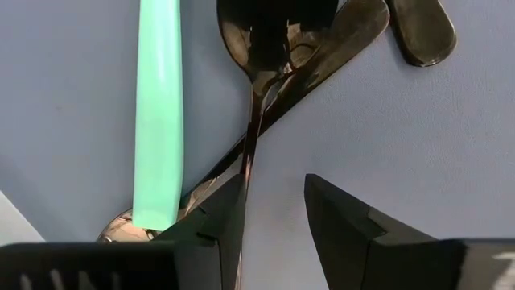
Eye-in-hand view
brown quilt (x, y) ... Not in view
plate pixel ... No plate in this image
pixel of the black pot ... Not in this picture
